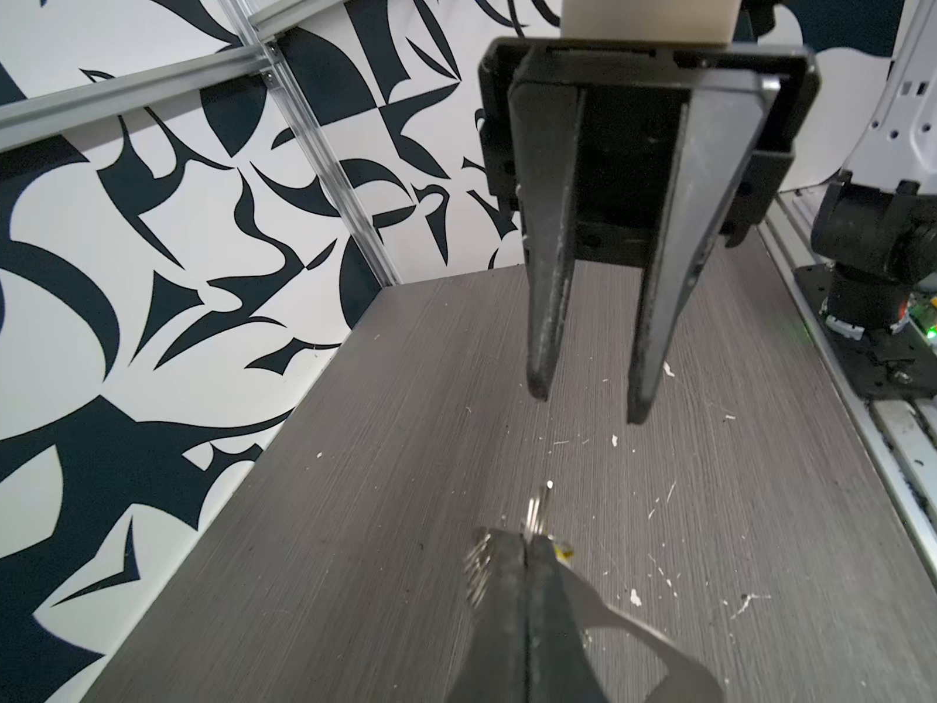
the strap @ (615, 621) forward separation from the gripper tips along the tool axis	11 centimetres
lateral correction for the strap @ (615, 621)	right
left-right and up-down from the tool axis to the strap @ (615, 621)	7 centimetres to the right and 22 centimetres down
